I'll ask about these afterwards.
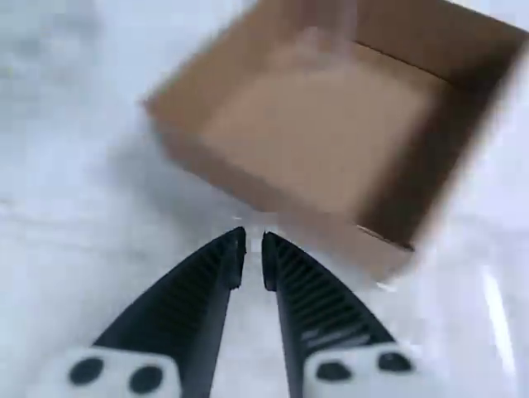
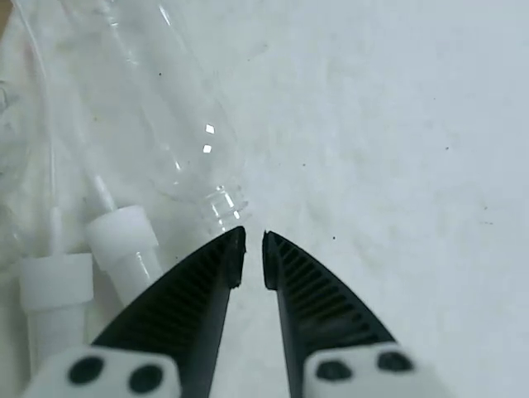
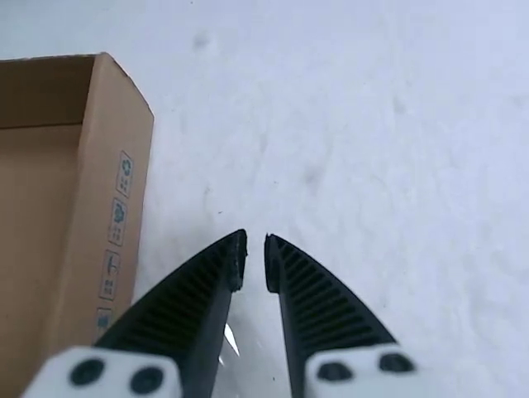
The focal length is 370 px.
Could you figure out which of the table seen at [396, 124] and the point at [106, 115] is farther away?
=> table seen at [396, 124]
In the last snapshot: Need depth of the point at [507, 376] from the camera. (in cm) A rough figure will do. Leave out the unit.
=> 15
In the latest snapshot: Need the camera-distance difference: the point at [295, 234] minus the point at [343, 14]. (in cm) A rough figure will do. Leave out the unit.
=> -5
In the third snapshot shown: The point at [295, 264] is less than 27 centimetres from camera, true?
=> yes
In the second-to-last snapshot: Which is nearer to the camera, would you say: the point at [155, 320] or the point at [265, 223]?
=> point at [155, 320]
